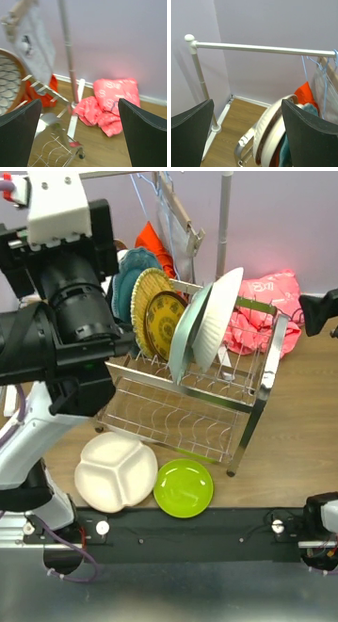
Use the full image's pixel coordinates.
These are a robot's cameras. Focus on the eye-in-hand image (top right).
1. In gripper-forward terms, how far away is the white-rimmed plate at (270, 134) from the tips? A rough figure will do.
2 centimetres in the pointing direction.
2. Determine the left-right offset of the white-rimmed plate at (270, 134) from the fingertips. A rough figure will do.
Roughly 4 centimetres to the right.
